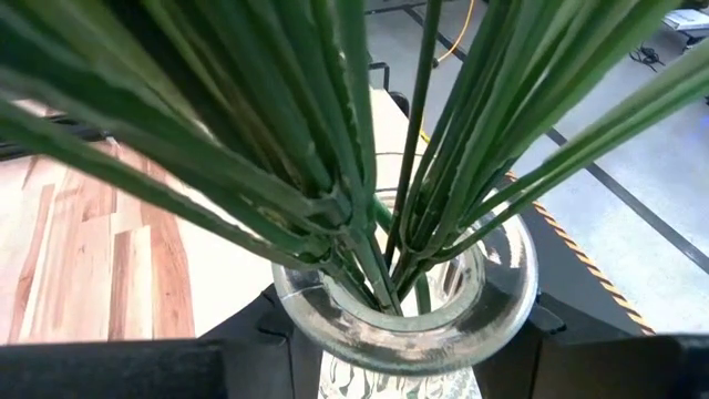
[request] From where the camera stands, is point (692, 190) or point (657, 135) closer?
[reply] Point (692, 190).
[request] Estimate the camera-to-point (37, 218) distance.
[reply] Roughly 0.49 metres.
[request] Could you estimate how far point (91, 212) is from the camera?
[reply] Roughly 0.50 metres.
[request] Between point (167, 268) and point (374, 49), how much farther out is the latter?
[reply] Roughly 2.12 metres.
